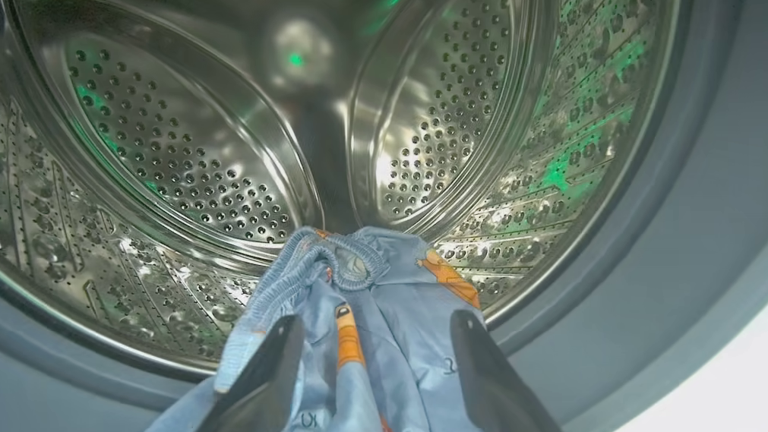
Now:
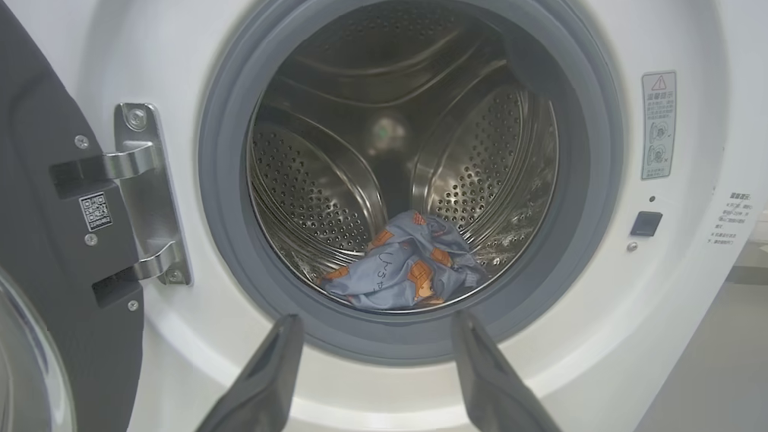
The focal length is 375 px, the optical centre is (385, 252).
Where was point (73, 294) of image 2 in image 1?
out of view
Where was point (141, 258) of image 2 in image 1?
out of view
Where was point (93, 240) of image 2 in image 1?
out of view
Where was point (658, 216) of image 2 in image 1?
out of view
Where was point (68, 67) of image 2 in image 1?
out of view
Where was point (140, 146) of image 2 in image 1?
out of view
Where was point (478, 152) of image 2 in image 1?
[449, 83]
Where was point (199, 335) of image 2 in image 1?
out of view
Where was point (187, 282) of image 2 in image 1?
out of view
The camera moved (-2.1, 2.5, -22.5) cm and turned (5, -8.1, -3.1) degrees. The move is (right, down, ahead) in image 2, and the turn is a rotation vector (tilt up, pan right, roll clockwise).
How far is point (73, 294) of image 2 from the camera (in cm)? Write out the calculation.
Match in image 1: out of view, so can't triangulate
Depth by eye: about 20.7 cm
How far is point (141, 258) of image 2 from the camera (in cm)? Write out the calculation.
Match in image 1: out of view, so can't triangulate
Depth by eye: about 27.4 cm
